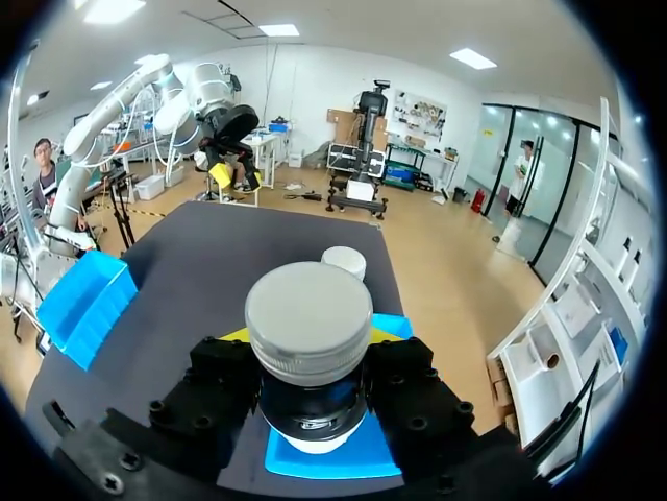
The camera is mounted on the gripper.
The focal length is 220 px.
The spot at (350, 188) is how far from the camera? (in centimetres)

240.0 cm.

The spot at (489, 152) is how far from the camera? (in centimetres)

306.2 cm.

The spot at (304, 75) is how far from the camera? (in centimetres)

316.4 cm.

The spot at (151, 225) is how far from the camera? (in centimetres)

177.2 cm.

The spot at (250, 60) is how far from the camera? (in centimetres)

298.3 cm.

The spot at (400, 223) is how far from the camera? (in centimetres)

245.9 cm.

